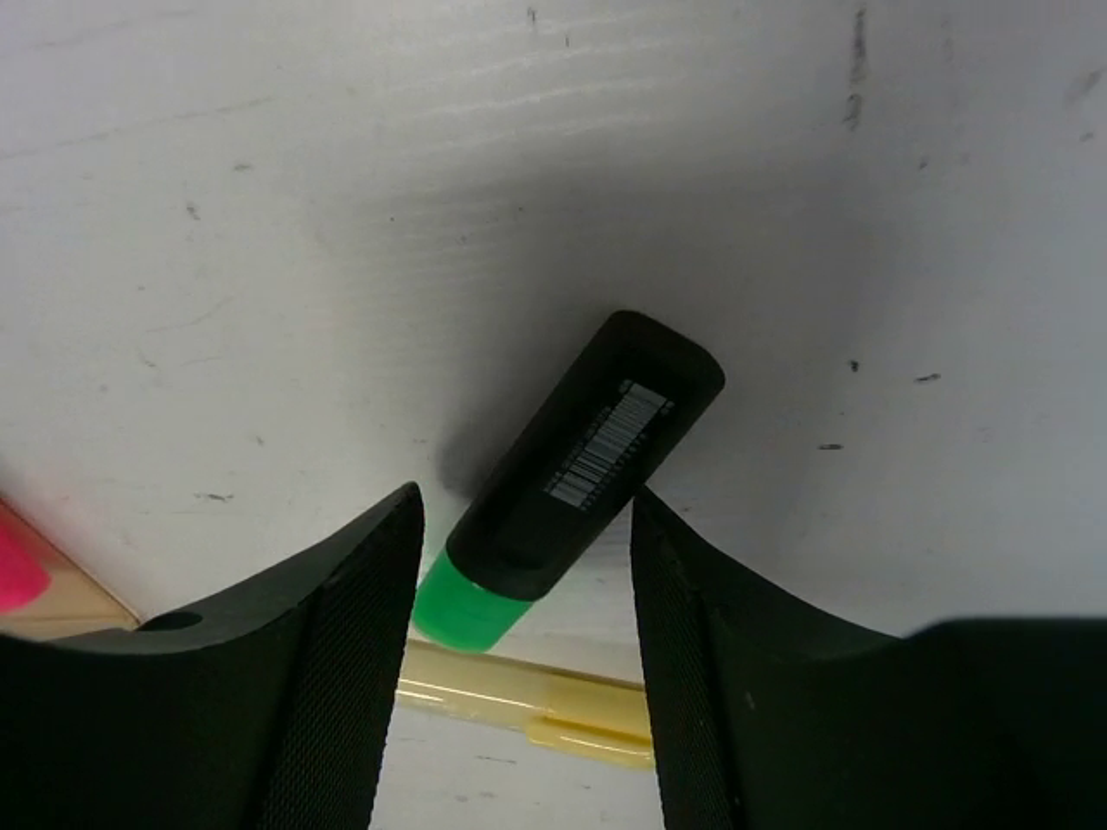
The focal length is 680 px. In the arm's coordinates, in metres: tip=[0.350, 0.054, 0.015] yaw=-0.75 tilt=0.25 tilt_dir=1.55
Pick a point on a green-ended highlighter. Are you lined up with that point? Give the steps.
Green-ended highlighter: at (580, 476)
Going straight down, the gripper lands at: (525, 500)
Offset right in the image ≈ 0.013 m
Offset up in the image ≈ 0.017 m
Image right, in the arm's axes = (cos(yaw), sin(yaw)) = (cos(-0.75), sin(-0.75)) = (0.732, -0.682)
Image up, in the arm's axes = (-sin(yaw), cos(yaw)) = (0.682, 0.732)
Move = offset right · image right + offset up · image up = 0.013 · (0.732, -0.682) + 0.017 · (0.682, 0.732) = (0.021, 0.004) m
Target = tip + move = (0.350, 0.054) + (0.021, 0.004) = (0.371, 0.058) m
Distance to move = √(0.021² + 0.004²) = 0.021 m
Lined up (within 0.02 m)? 0.021 ≥ 0.02, so no
